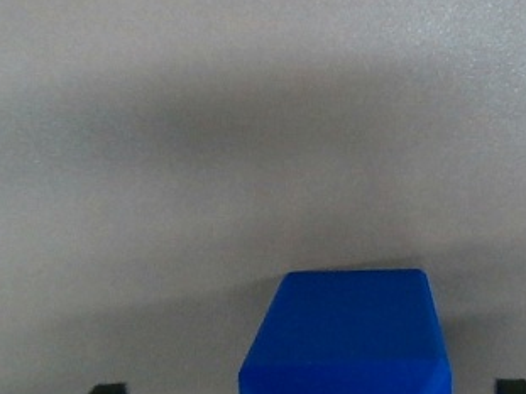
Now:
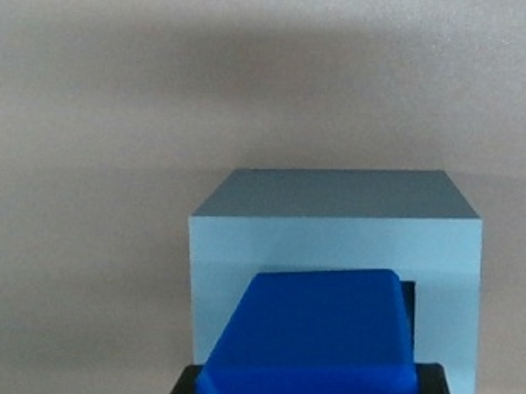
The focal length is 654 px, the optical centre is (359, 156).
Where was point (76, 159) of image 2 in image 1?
out of view
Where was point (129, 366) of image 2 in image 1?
out of view
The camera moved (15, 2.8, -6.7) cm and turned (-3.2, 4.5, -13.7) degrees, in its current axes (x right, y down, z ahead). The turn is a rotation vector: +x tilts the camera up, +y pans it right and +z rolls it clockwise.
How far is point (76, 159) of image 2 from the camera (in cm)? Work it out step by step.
Match in image 1: out of view, so can't triangulate
Depth ≈ 27.6 cm
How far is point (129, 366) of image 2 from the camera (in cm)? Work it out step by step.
Match in image 1: out of view, so can't triangulate
Depth ≈ 28.9 cm
